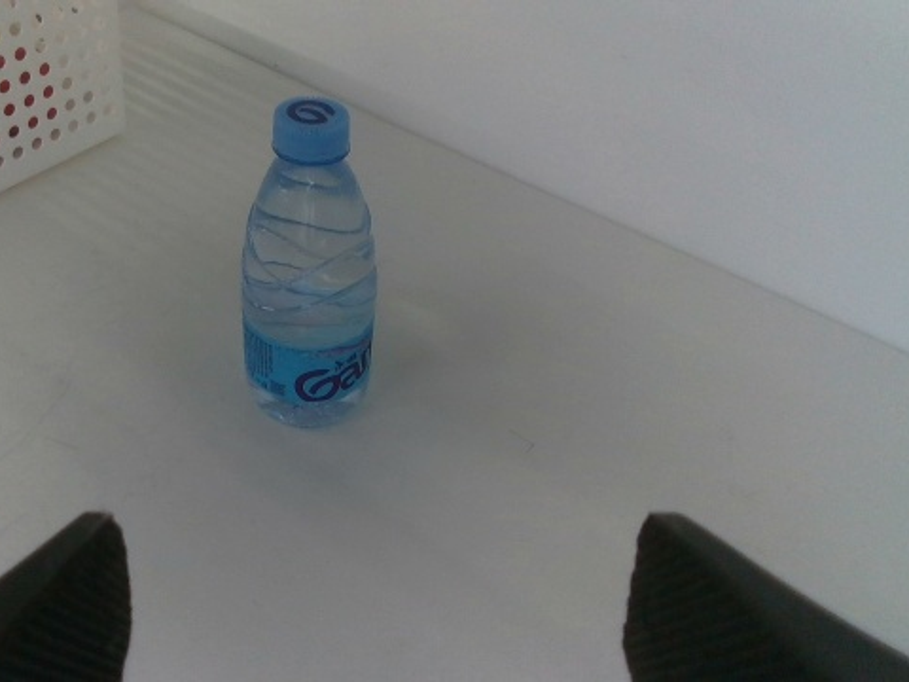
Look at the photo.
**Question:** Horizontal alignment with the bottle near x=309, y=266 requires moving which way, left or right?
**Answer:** left

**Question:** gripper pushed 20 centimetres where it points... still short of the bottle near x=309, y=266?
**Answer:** yep

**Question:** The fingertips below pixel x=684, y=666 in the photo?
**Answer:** nope

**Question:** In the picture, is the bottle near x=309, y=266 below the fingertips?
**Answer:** nope

